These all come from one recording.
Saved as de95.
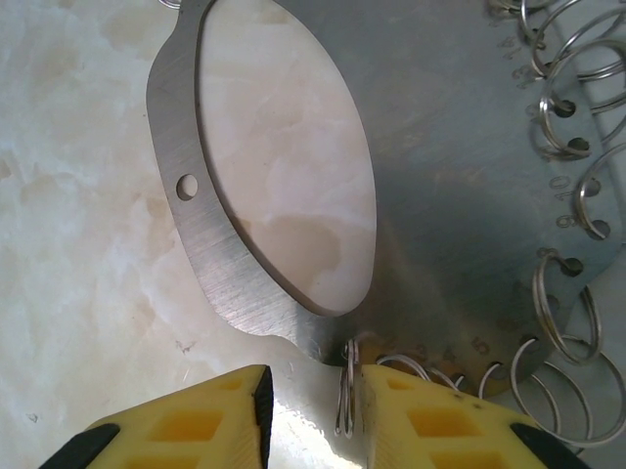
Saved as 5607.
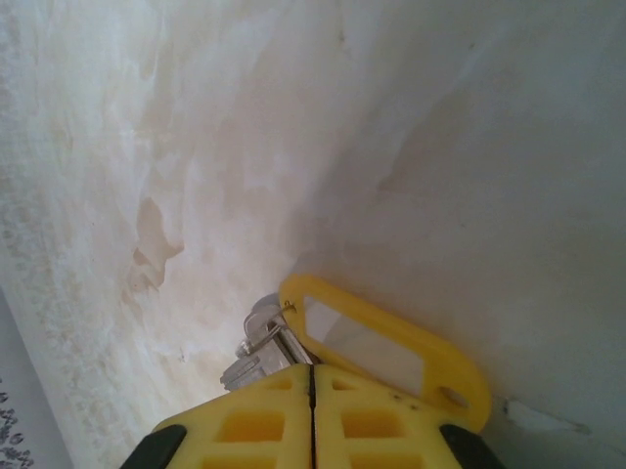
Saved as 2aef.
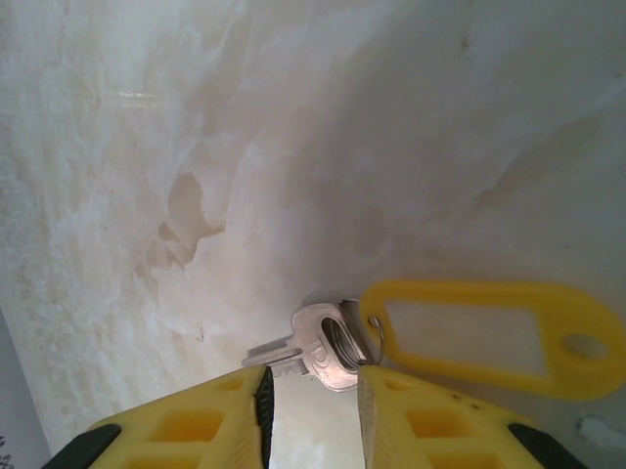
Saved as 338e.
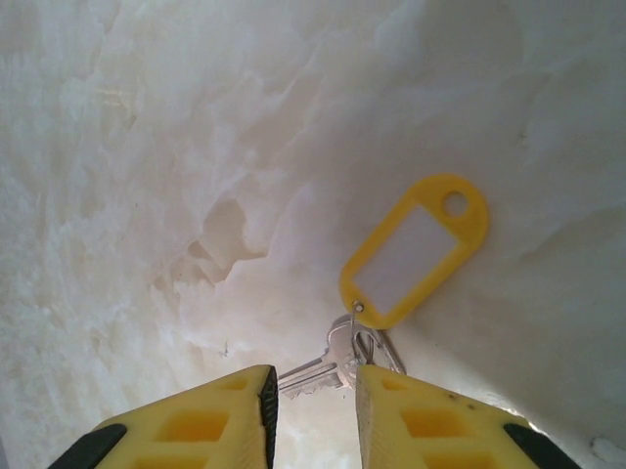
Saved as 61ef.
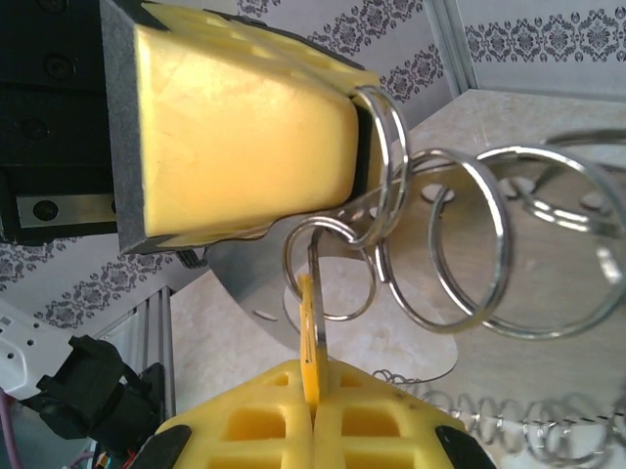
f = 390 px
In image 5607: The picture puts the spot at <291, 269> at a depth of 9.1cm.
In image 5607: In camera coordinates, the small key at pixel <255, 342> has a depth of 10.7cm.
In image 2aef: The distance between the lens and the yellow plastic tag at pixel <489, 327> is 7.3cm.
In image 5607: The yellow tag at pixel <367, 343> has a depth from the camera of 7.8cm.
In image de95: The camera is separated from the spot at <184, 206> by 13.2cm.
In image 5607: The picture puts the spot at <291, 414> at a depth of 6.8cm.
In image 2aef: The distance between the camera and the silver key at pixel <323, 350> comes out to 10.5cm.
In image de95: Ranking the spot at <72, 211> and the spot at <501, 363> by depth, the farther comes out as the spot at <72, 211>.
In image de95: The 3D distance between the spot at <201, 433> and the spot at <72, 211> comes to 12.2cm.
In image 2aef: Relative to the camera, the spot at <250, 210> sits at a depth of 11.4cm.
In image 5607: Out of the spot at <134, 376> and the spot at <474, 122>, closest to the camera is the spot at <474, 122>.
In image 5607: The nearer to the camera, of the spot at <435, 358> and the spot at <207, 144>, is the spot at <435, 358>.
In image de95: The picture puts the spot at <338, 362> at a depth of 10.7cm.
